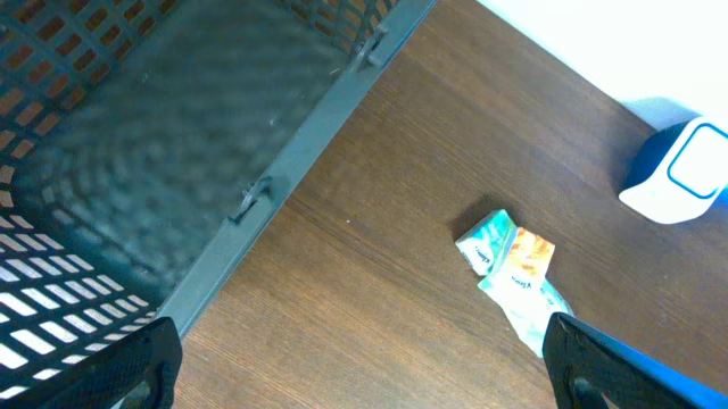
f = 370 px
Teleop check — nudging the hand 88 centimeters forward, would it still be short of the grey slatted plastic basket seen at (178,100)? no
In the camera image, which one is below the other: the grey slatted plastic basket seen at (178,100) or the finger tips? the finger tips
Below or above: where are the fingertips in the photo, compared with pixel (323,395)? above
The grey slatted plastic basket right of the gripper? no
